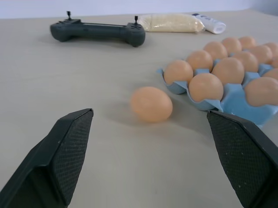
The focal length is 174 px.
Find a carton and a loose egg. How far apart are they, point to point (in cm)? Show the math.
Carton: at (237, 99), depth ≈ 19.1 cm
Loose egg: at (151, 103), depth ≈ 17.8 cm
Difference across the image ≈ 9.7 cm
Depth difference = 19.1 - 17.8 = 1.3 cm
Straight-line distance = √(difference across the image² + depth difference²) = √(9.7² + 1.3²) = 9.8 cm
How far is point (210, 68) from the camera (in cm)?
23.9
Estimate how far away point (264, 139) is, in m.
0.064
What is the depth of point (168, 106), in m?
0.185
